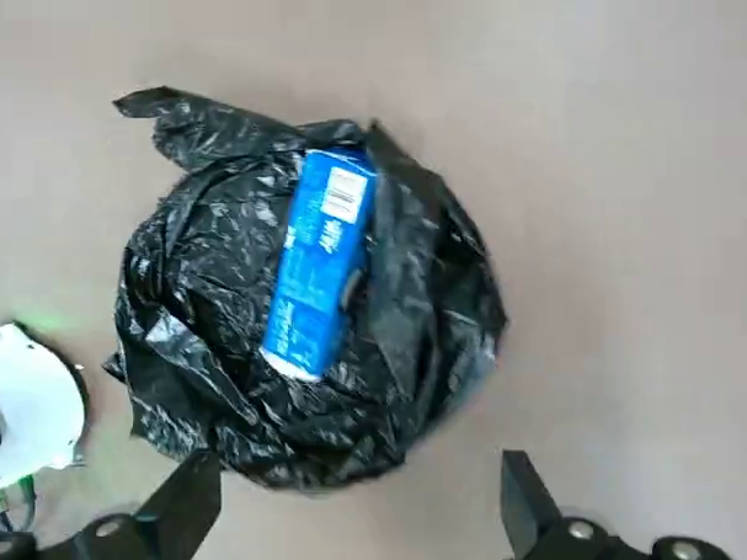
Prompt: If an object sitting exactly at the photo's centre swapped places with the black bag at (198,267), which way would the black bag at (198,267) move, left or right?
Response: Right.

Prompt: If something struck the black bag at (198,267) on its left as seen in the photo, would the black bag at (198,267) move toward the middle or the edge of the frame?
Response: The middle.

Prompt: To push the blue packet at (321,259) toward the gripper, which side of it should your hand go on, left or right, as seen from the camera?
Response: Left.

